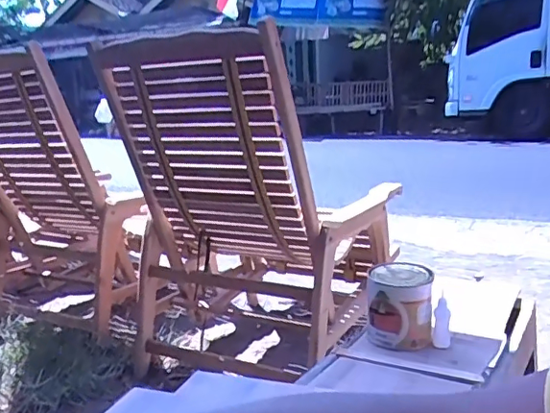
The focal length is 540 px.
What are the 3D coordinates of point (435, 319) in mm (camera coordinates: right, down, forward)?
(248, 175, 830)

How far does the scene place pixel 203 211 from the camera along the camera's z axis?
1498 mm

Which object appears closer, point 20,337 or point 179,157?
point 179,157

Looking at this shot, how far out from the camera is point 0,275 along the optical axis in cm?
202.5

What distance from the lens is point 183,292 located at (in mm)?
1686

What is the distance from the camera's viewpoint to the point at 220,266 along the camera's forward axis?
2.075 m

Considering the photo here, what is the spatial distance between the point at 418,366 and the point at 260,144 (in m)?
0.695

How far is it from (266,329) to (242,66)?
94.1cm

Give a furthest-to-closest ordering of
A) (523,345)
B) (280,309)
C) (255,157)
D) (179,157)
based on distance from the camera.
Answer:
(280,309) → (179,157) → (255,157) → (523,345)

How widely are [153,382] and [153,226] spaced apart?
461 millimetres

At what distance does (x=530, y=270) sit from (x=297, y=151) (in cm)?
148.0

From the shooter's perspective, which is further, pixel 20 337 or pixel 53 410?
pixel 20 337

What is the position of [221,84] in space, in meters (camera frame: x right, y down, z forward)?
(-0.130, -0.297, 1.301)

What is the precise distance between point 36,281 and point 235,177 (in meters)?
1.117

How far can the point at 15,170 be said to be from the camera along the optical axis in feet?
6.204

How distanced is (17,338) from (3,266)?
0.451 m

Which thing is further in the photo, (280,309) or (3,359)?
(280,309)

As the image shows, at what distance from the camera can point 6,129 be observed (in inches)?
71.63

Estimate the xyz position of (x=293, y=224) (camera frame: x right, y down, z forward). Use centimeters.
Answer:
(4.7, 4.6, 137.5)

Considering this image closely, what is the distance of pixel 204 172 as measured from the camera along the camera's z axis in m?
1.429

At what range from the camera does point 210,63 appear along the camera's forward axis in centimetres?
129.4

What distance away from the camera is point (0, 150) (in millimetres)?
1876

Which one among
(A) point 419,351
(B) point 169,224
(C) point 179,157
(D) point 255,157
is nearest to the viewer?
(A) point 419,351
